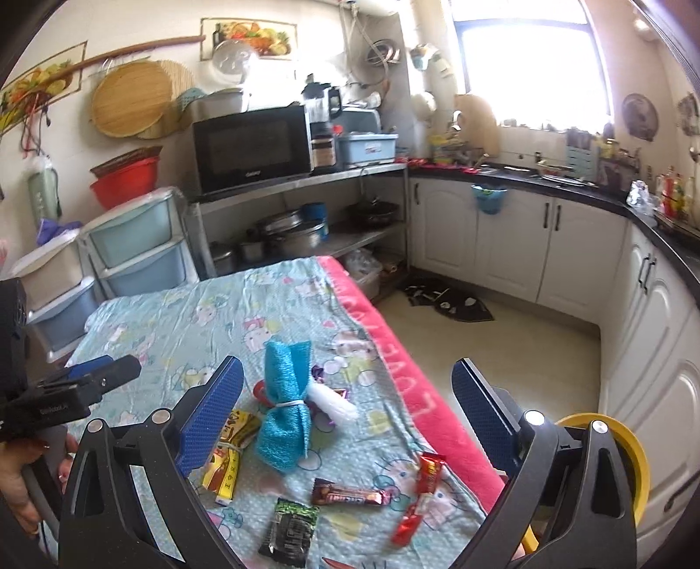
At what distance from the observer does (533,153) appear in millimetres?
1277

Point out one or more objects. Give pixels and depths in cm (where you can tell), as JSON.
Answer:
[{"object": "brown bar wrapper", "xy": [350, 491], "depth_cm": 22.1}, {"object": "dark mat", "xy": [450, 301], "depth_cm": 147.0}, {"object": "microwave", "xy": [253, 149], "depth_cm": 76.4}, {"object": "black-green sachet", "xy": [289, 525]}, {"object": "white plastic wad", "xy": [332, 402], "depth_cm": 29.5}, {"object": "yellow-rimmed bin", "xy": [639, 467]}]

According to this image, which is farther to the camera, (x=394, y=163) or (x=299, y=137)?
(x=394, y=163)

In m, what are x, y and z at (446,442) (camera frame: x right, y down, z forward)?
(0.119, 0.186, 0.267)

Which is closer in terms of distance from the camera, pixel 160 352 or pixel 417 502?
pixel 417 502

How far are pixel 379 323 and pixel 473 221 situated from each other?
109.7 cm

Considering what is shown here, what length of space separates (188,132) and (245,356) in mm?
777

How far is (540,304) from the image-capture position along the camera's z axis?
1.19m

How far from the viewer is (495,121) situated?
52.93 inches

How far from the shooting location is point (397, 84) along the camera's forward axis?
1430 millimetres

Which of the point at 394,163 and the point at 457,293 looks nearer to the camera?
the point at 394,163

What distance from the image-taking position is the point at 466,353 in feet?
3.71

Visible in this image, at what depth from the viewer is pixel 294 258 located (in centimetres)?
111.0

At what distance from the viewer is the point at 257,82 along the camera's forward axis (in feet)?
3.33

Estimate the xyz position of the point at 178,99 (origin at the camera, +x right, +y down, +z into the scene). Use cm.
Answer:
(-72.1, -80.4, 76.1)

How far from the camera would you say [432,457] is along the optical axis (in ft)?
0.78

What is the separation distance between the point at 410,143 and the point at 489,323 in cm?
125.9

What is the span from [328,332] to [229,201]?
60.9cm
